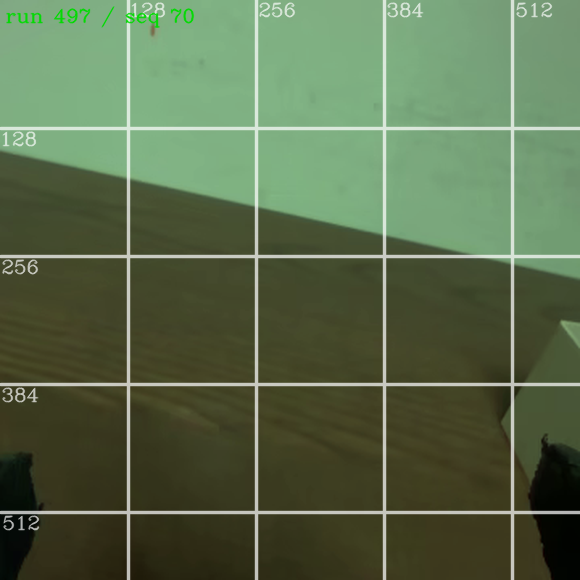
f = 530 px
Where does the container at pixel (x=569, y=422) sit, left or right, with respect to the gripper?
right
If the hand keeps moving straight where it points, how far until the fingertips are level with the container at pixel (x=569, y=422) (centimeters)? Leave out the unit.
16.1
